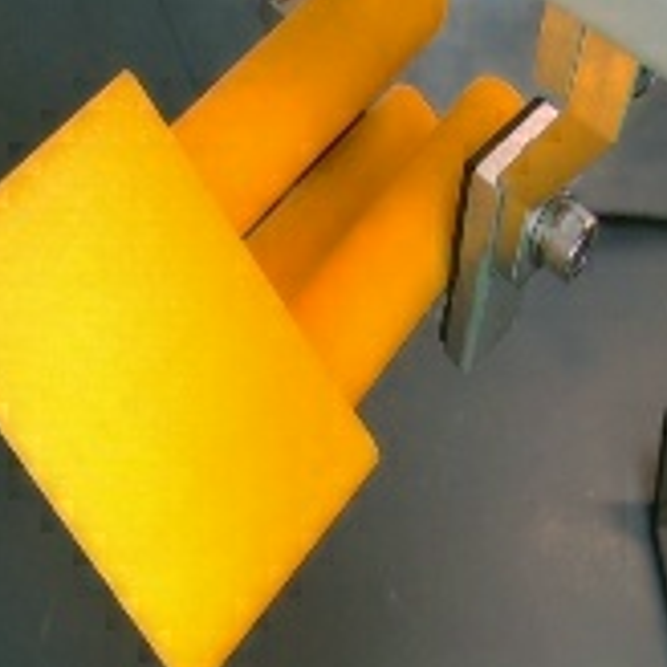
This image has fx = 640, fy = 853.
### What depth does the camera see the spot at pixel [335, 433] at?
It's roughly 0.100 m from the lens.

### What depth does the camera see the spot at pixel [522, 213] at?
It's roughly 0.105 m from the lens.

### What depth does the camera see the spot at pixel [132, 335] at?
It's roughly 0.088 m from the lens.

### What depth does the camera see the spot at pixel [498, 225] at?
It's roughly 0.108 m from the lens.

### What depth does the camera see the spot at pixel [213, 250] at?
It's roughly 0.093 m from the lens.

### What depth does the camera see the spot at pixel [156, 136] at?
It's roughly 0.092 m from the lens.

